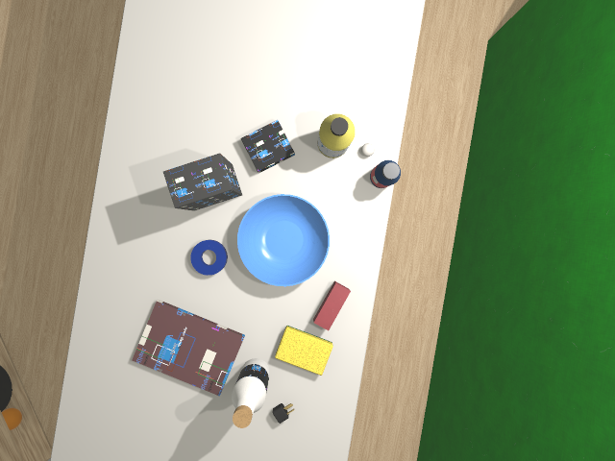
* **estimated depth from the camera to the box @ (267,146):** 94 cm
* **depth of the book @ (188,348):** 95 cm
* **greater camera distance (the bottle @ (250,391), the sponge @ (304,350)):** The sponge
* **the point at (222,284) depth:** 97 cm
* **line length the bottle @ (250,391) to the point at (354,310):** 28 cm
